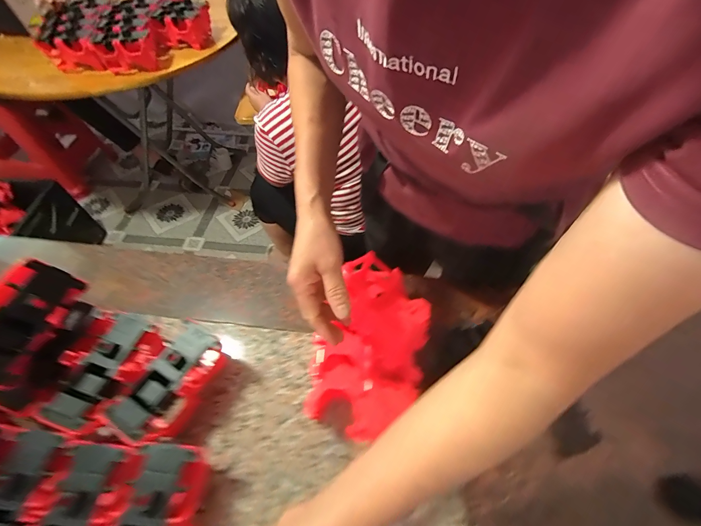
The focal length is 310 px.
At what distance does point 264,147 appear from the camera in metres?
0.78

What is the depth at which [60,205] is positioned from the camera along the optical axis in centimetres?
122.3

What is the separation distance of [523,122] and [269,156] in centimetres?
72.5

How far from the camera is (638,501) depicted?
39.2 cm

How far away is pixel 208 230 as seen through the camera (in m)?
1.48

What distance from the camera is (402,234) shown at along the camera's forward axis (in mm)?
485

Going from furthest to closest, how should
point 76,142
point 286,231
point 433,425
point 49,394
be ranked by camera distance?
point 76,142
point 286,231
point 49,394
point 433,425

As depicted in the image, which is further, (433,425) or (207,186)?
(207,186)

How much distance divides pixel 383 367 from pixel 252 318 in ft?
0.85

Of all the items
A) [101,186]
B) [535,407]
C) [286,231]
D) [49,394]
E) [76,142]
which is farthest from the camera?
[76,142]

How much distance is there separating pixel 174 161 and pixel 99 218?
486 millimetres

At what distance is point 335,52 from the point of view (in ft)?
0.75

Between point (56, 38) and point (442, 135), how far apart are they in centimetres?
120.0

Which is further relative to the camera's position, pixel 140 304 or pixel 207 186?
pixel 207 186

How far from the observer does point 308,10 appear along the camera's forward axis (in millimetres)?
223

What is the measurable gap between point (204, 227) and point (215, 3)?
0.95 meters

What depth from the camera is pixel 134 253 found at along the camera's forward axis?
0.62 meters

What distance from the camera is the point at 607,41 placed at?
117mm

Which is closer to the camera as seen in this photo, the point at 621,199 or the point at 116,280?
the point at 621,199

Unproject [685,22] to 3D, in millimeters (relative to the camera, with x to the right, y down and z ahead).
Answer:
(109, -78, 100)

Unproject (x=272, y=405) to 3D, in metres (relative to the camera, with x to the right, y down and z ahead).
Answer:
(-0.120, 0.221, 0.473)

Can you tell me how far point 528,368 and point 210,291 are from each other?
54.1 cm

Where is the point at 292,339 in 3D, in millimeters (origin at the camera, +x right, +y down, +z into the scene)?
(-100, 132, 526)
